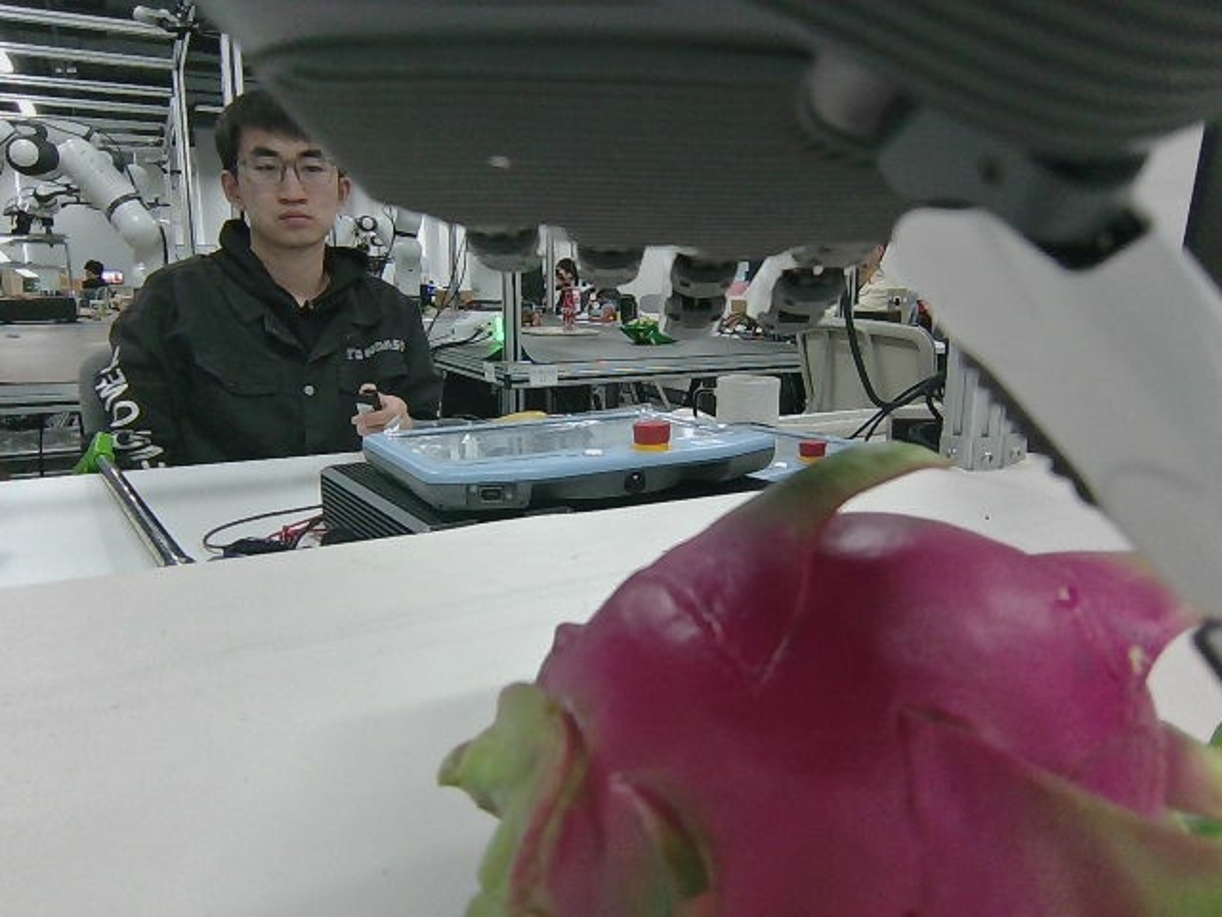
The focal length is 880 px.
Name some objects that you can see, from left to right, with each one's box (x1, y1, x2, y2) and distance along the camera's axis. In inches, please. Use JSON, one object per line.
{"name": "gray plastic chair", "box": [78, 344, 113, 443], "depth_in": 50.2}
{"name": "pink dragon fruit", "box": [441, 445, 1222, 917], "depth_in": 5.3}

